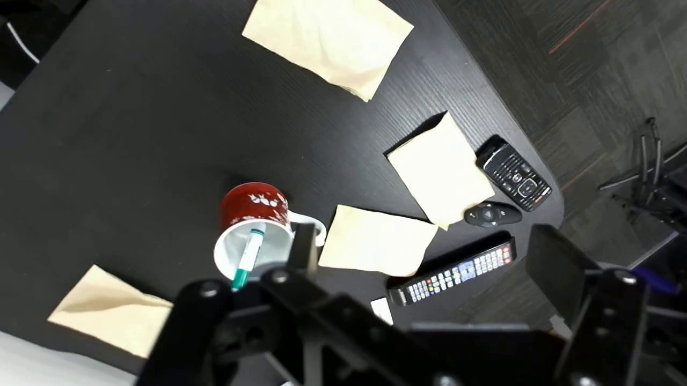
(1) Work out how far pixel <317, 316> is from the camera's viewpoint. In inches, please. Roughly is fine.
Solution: around 4 in
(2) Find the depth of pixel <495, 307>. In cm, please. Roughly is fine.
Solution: around 222 cm
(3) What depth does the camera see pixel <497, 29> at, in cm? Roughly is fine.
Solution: around 149 cm
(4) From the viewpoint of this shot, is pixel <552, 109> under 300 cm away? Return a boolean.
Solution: true
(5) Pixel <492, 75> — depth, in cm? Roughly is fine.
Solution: around 157 cm
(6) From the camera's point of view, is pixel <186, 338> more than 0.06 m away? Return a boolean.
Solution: true
